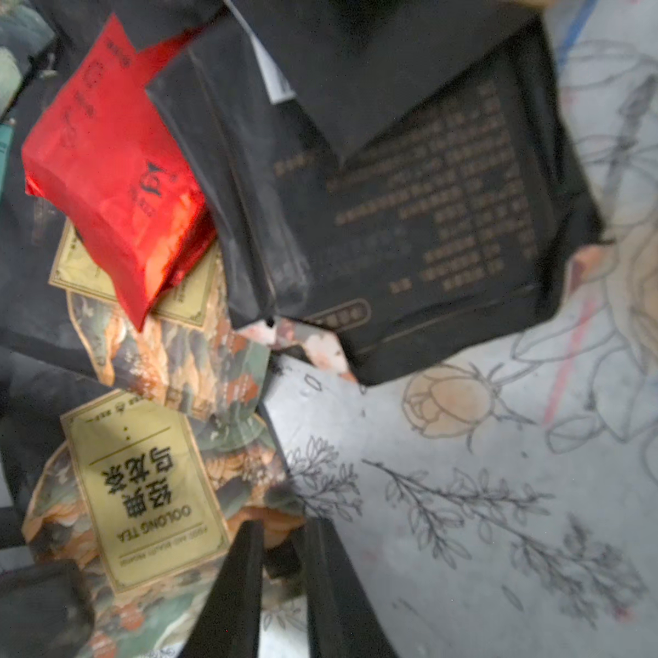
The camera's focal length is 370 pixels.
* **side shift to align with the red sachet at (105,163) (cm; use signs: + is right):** -4.2
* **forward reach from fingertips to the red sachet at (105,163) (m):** 0.029
